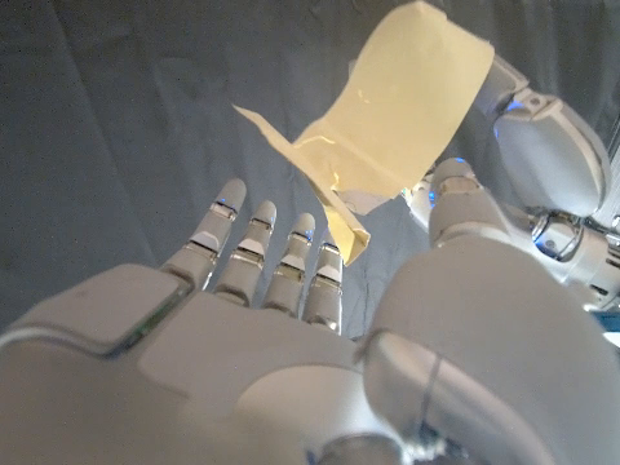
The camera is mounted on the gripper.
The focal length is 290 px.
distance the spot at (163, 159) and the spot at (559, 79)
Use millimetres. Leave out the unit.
885

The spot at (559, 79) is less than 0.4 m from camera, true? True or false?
false

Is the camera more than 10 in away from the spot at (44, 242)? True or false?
true

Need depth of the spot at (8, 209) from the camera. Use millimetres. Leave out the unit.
451

